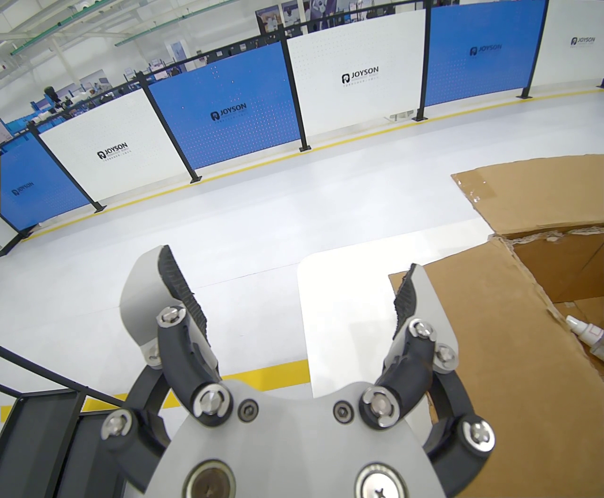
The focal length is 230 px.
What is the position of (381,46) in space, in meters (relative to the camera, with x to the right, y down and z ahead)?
(0.883, -2.107, 2.155)

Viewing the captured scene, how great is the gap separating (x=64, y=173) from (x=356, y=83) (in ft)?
11.737

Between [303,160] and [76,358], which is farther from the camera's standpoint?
[303,160]

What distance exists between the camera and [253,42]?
2.044 metres

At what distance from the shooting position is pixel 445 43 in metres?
2.152

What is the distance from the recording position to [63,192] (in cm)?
271.6

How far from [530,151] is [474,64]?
1.297 meters

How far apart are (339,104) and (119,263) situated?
2.764m

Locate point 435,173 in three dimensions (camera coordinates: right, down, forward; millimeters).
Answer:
(1210, -691, 1881)

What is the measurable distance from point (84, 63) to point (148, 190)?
357.4cm

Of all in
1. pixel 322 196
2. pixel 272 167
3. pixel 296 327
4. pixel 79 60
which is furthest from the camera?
pixel 79 60

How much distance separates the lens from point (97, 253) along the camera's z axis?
2.140m

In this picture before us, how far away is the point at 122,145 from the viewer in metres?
2.488

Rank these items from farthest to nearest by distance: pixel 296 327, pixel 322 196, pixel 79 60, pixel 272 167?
pixel 79 60 → pixel 272 167 → pixel 322 196 → pixel 296 327

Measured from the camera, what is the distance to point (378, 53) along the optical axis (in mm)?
2191

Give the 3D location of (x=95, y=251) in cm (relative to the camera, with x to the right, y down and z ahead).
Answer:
(-197.6, -3.4, 216.3)

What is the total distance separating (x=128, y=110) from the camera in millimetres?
2272

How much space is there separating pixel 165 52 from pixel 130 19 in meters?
0.784

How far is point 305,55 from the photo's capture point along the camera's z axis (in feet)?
7.056

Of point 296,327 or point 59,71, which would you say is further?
point 59,71

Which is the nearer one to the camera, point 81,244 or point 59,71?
point 81,244

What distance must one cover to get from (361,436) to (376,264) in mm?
404

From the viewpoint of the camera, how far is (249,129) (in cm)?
257.2
